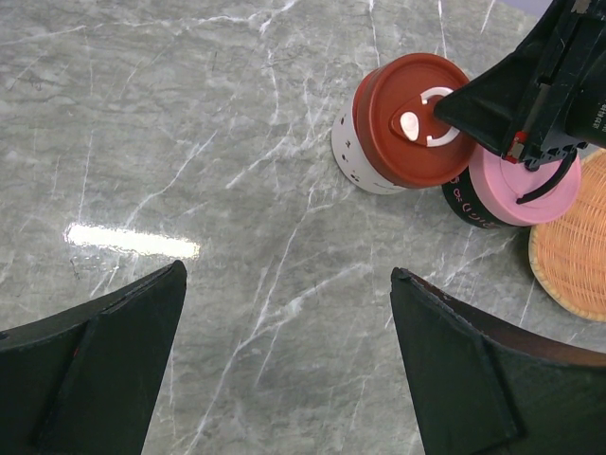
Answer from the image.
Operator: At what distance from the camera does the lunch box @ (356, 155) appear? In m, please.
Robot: 0.345
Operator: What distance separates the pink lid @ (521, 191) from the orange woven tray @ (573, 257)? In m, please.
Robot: 0.175
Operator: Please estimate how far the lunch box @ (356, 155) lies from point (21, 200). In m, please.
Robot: 0.290
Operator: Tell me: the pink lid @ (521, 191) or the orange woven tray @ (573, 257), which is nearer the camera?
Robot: pink lid
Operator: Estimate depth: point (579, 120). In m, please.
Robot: 0.210
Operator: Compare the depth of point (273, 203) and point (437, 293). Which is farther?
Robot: point (273, 203)
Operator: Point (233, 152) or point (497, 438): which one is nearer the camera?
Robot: point (497, 438)
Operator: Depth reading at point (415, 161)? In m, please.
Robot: 0.314
